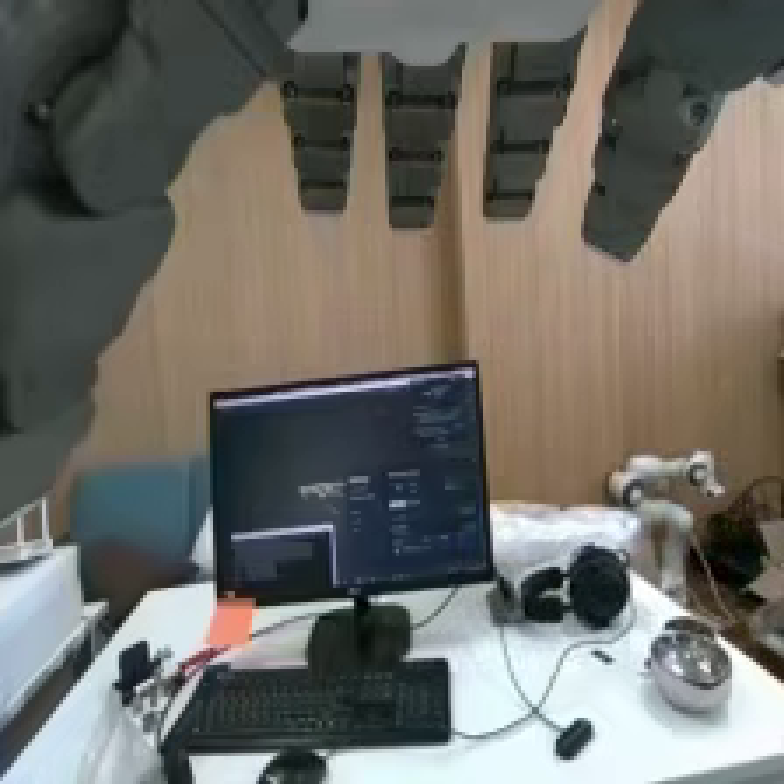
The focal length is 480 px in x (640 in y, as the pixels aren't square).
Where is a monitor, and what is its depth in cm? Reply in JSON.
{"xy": [351, 481], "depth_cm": 94.4}
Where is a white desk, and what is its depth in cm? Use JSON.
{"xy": [498, 754], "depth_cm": 67.3}
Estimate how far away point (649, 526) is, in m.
2.57
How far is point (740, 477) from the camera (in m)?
2.92
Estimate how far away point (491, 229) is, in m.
2.52
